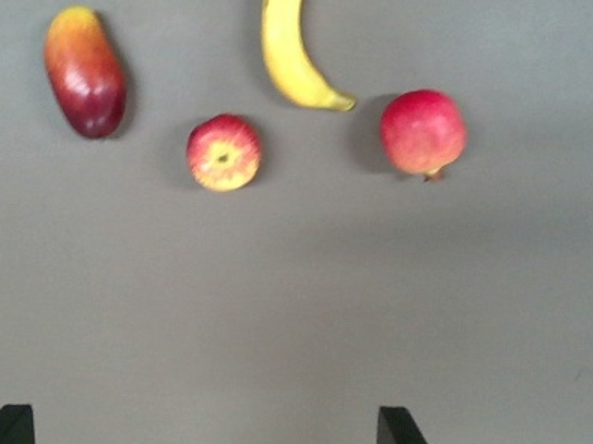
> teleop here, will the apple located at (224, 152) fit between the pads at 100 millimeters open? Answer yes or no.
yes
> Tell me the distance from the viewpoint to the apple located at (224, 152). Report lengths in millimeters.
about 530 millimeters
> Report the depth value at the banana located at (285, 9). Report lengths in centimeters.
about 52.6 centimeters
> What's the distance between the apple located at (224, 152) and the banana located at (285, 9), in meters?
about 0.141 meters
